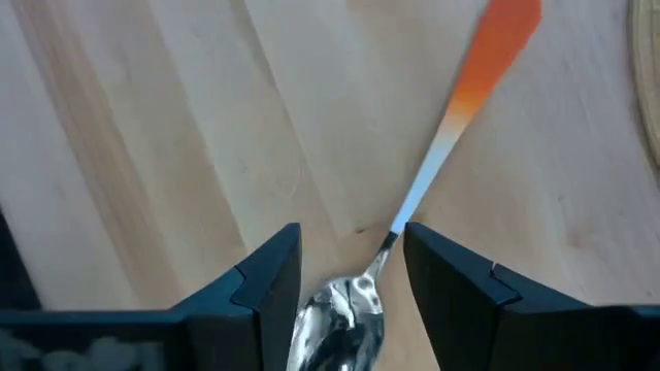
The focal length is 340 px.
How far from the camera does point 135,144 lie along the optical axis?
0.17m

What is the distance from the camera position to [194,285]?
0.18m

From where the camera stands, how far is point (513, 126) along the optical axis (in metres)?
0.14

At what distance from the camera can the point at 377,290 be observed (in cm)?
15.8

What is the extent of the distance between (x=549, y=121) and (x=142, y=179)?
0.19m

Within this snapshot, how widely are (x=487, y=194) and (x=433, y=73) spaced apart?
5.7 cm

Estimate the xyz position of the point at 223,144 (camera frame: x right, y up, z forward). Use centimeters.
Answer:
(-5.2, 1.9, 16.5)

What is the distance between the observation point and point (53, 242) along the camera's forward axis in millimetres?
193

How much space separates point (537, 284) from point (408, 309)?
99 millimetres

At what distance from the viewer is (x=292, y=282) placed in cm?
8.6

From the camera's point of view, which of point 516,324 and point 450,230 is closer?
point 516,324

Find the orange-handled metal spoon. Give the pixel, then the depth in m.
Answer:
(429,175), 0.146 m

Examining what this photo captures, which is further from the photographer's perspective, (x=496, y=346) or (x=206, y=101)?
(x=206, y=101)

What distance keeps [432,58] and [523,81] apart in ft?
0.12

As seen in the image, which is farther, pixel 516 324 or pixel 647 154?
pixel 647 154

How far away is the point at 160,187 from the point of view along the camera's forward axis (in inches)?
6.88

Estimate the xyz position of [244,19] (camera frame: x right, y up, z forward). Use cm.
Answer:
(-3.9, 7.7, 15.6)

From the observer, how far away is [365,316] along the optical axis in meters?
0.15
